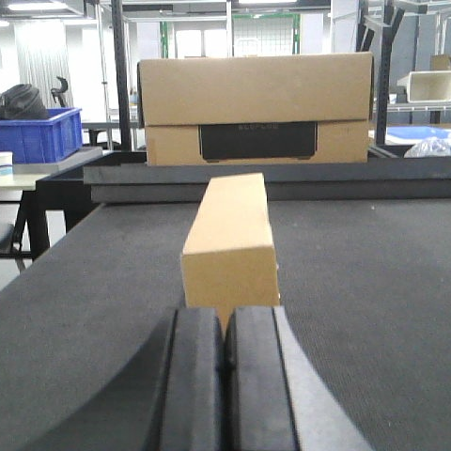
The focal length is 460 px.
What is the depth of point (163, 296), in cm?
53.9
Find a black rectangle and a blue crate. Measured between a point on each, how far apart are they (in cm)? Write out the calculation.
Black rectangle: pixel (267, 140), depth ≈ 94.9 cm
Blue crate: pixel (35, 141), depth ≈ 155.0 cm
Gap across the image ≈ 71.6 cm
Depth gap = 155.0 - 94.9 = 60.1 cm
Distance = sqrt(gap across the image^2 + depth gap^2) = sqrt(71.6^2 + 60.1^2) = 93.5 cm
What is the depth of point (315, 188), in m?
0.94
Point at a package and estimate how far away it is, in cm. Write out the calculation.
Position in the image: (298, 108)
Edges: (142, 110), (370, 107)
Size in the image = sqrt((370 - 142)^2 + (110 - 107)^2) = 228 px
True size ≈ 45.9 cm
Distance = focal length * true size / size in the image = 460 * 45.9 / 228 = 92.6 cm
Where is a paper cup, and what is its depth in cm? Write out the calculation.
Position in the image: (2, 160)
Edges: (0, 152), (2, 180)
Size in the image = sqrt((2 - 0)^2 + (180 - 152)^2) = 28 px
True size ≈ 8.7 cm
Distance = focal length * true size / size in the image = 460 * 8.7 / 28 = 142.9 cm
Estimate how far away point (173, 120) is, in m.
0.93
